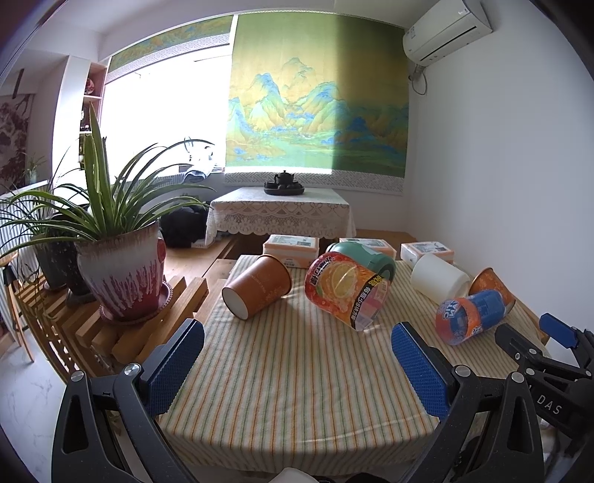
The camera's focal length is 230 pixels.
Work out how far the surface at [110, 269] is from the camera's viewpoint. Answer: roughly 22.8 cm
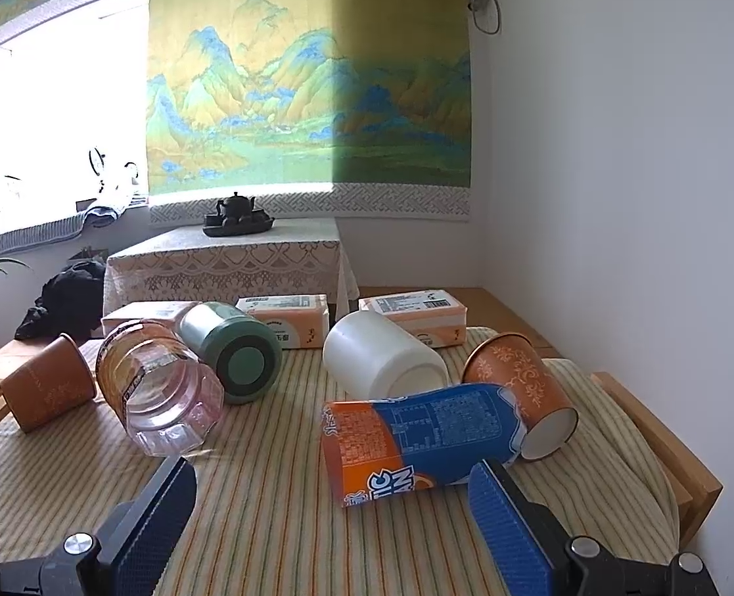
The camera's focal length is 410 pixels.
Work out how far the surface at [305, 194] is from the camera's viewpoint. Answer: roughly 176.0 cm
